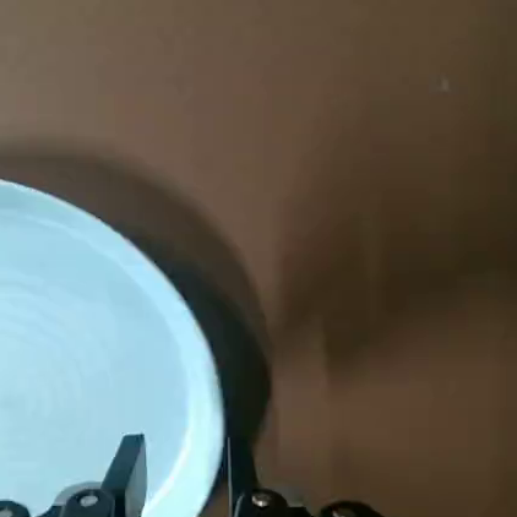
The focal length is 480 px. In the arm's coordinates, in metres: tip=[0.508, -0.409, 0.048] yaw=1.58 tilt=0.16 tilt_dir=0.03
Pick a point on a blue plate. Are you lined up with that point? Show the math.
Blue plate: pixel (6, 352)
Where the gripper would land: (193, 402)
Offset right in the image ≈ -0.075 m
Offset up in the image ≈ 0.021 m
Image right, in the arm's axes = (cos(yaw), sin(yaw)) = (cos(1.58), sin(1.58)) = (-0.009, 1.000)
Image up, in the arm's axes = (-sin(yaw), cos(yaw)) = (-1.000, -0.009)
Move = offset right * image right + offset up * image up = -0.075 * (-0.009, 1.000) + 0.021 * (-1.000, -0.009) = (-0.020, -0.075) m
Target = tip + move = (0.508, -0.409) + (-0.020, -0.075) = (0.488, -0.484) m
Distance to move = sqrt((-0.020)^2 + (-0.075)^2) = 0.078 m
Lined up (within 0.02 m)? 0.078 >= 0.02, so no
